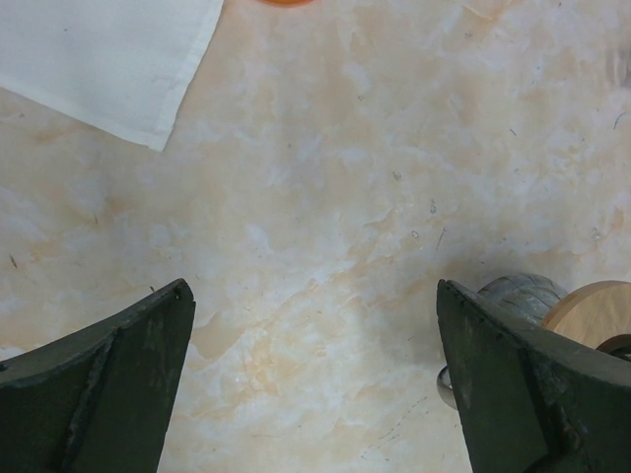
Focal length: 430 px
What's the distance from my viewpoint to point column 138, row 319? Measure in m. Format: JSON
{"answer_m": 0.104}
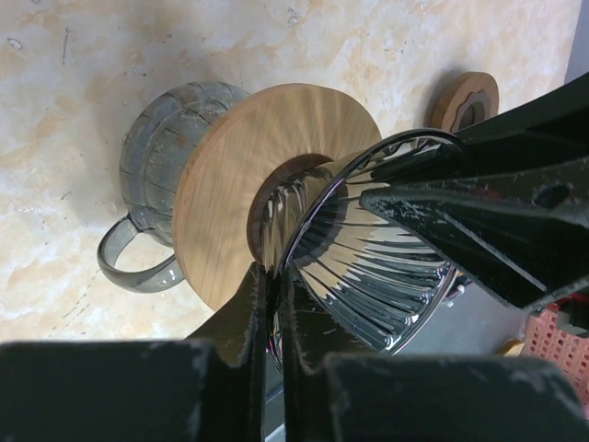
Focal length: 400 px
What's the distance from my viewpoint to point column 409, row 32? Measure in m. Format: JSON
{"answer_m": 0.345}
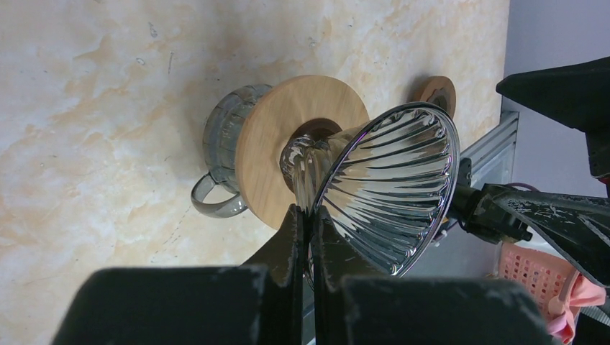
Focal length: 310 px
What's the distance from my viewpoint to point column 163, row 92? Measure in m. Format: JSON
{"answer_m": 0.254}
